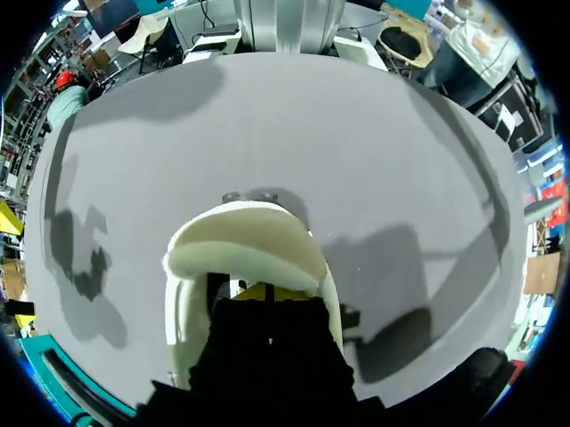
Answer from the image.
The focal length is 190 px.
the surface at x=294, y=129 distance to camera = 7 inches.
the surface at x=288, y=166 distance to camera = 7 inches.
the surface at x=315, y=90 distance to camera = 8 inches.
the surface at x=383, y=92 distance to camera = 8 inches.
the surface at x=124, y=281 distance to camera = 6 inches.
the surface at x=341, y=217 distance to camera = 7 inches.
